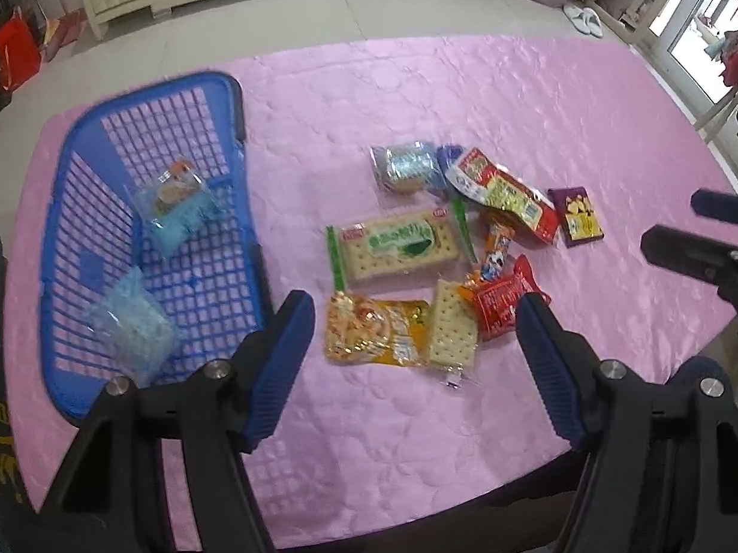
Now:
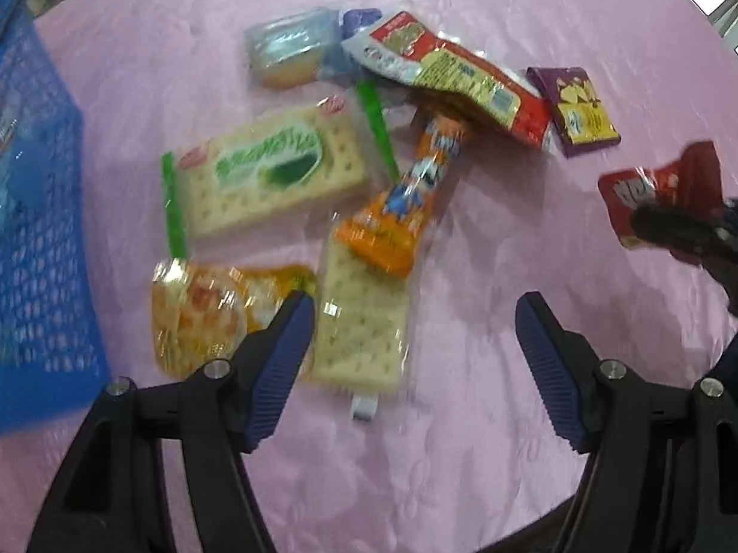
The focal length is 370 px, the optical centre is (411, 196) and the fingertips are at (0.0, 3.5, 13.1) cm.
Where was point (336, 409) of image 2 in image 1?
[436, 380]
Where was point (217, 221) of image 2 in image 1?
[369, 272]
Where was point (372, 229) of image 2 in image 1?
[474, 288]
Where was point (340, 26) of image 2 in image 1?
[435, 155]
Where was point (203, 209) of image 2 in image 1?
[361, 265]
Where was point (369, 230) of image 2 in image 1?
[471, 288]
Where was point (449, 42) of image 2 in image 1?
[502, 171]
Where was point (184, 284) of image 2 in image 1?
[351, 306]
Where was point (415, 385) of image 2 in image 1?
[483, 368]
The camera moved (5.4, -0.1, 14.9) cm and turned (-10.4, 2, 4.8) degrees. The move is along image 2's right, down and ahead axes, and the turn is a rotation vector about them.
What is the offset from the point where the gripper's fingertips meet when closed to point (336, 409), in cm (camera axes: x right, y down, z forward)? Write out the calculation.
Same point in image 1: (436, 380)
Lens distortion: large, but it has little effect on this depth
Corrected for the turn = (436, 380) rotated by (10.4, -2, -4.8) degrees = (433, 300)
Disparity in y = 300 - 409 = -109 px
Pixels from centre = 300 - 196 = 104 px
Depth = (focal length · move down - pixels from centre · move ahead) / disparity = (370 · (-0.1) - 104 · 14.9) / (-109) = (-37 - 1549.6) / (-109) = -1586.6 / (-109) = 14.6 cm
Right of the camera ≈ -3.4 cm
Down from the camera ≈ 9.7 cm
Offset = (right, down, depth) - fingertips = (-3.4, 9.7, 14.6) - (0.0, 3.5, 13.1) = (-3.4, 6.2, 1.5) cm
If I closed now, would that point be between the fingertips? no
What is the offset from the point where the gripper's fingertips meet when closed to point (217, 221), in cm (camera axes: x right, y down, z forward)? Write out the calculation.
Same point in image 1: (369, 272)
Lens distortion: too large to triangulate
Depth ≈ 16.3 cm
Right of the camera ≈ -9.5 cm
Down from the camera ≈ 1.2 cm
Offset = (right, down, depth) - fingertips = (-9.5, 1.2, 16.3) - (0.0, 3.5, 13.1) = (-9.5, -2.3, 3.2) cm
If I closed now, would that point be between the fingertips? no
